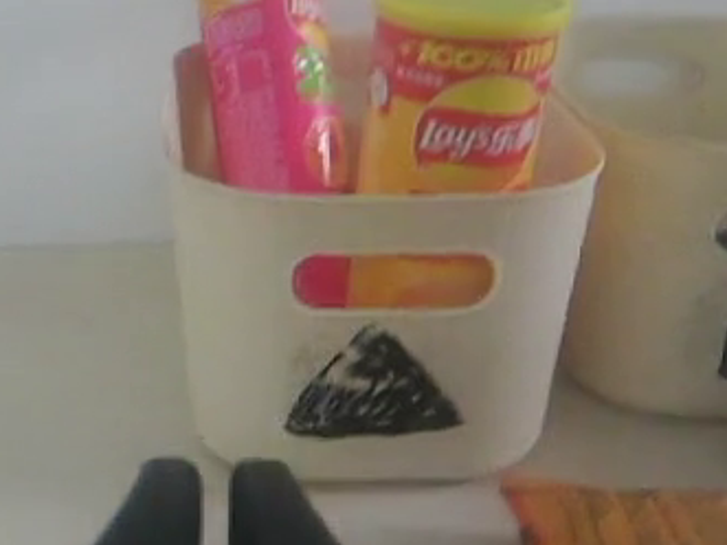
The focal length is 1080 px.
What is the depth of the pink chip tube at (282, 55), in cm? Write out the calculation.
Actual size ≈ 6.1 cm
Edge pixels: (211, 66), (328, 49)
Size in the image = √((328 − 211)² + (66 − 49)²) = 118 px
Distance from the camera = focal length × actual size / size in the image = 1080 × 6.1 / 118 = 55.8 cm
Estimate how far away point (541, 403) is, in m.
0.474
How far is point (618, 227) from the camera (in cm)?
46.9
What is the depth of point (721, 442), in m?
0.499
